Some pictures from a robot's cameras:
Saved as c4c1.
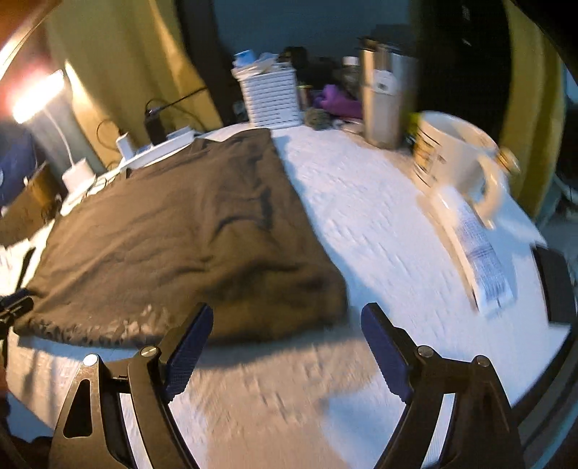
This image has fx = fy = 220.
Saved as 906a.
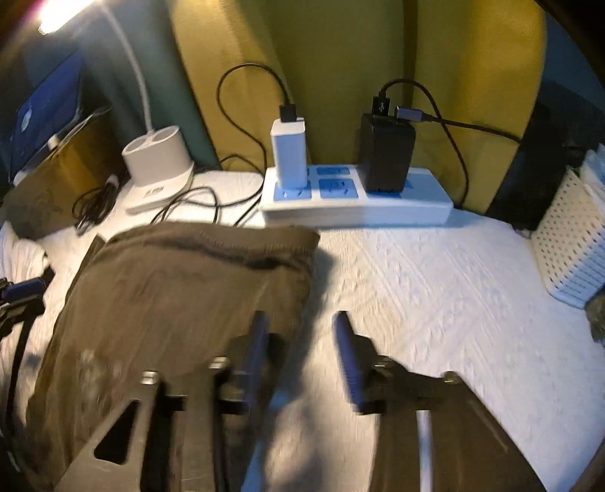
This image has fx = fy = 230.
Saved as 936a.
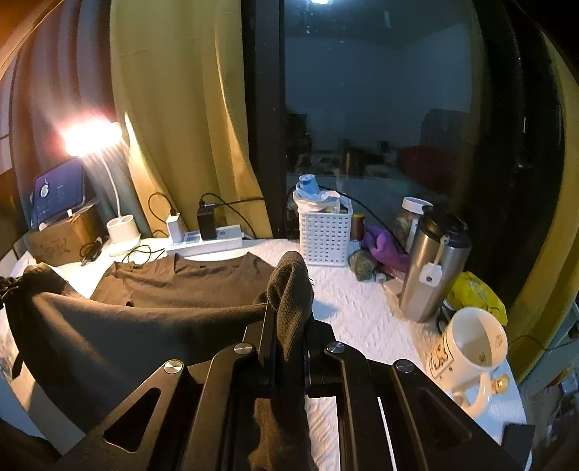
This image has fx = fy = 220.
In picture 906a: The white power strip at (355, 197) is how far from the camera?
19.5 cm
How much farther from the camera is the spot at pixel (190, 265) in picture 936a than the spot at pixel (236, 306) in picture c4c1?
28.4 cm
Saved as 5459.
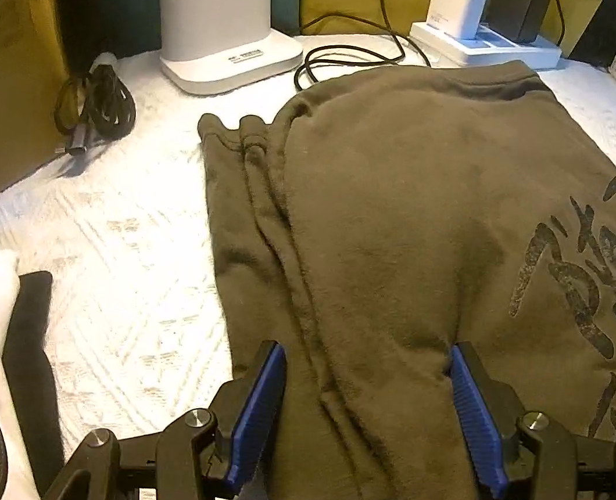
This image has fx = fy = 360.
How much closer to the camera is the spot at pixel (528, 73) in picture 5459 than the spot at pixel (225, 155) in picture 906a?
7.0 cm
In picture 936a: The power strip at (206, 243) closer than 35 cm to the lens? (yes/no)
no
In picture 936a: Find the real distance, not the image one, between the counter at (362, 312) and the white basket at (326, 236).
15.1 cm
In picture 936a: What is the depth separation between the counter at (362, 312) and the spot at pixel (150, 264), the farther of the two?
10.5 cm
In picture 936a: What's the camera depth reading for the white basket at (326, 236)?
40.0 cm
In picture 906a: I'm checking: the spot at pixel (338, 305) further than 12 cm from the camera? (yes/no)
yes
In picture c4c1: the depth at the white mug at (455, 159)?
15.4 cm
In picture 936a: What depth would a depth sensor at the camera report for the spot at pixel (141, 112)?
32.4 cm
